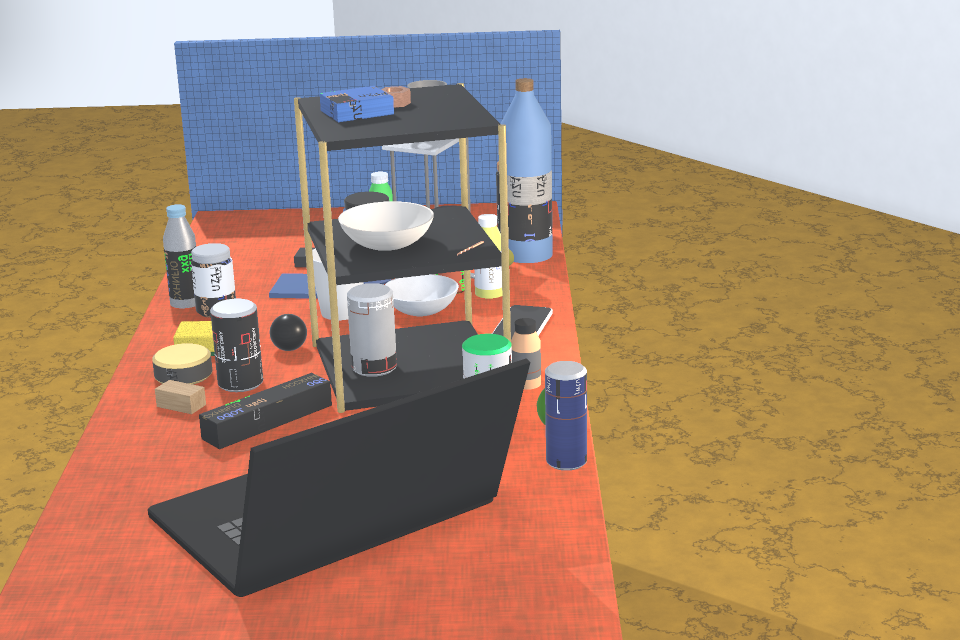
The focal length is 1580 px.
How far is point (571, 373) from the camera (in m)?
1.974
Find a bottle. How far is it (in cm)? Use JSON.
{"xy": [528, 349], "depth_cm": 222.6}
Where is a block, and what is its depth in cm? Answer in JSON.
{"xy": [180, 396], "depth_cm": 220.4}
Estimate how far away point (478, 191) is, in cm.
303.2
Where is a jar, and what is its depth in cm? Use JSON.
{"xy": [212, 276], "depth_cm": 250.4}
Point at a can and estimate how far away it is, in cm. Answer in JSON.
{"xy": [182, 363], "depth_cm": 228.5}
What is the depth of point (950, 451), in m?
3.695
